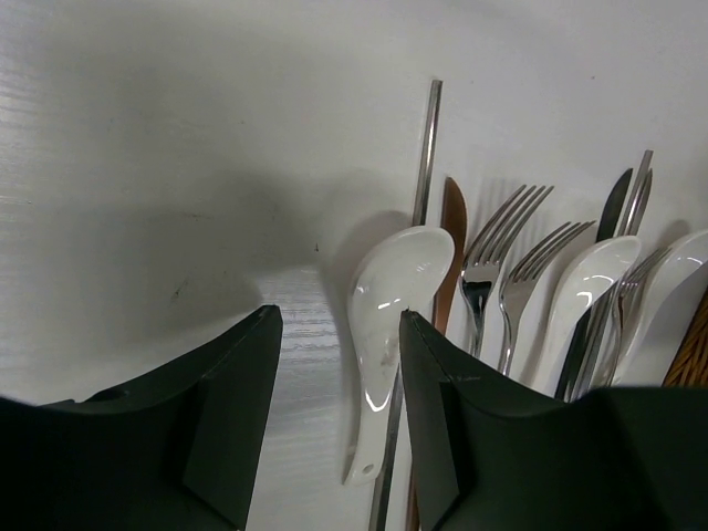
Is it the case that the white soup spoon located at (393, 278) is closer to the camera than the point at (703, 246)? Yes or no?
Yes
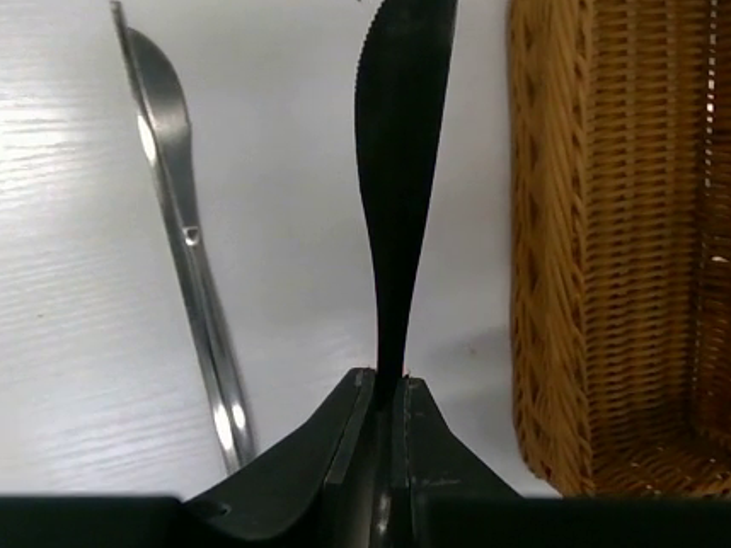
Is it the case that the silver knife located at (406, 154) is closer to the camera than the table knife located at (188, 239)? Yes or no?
Yes
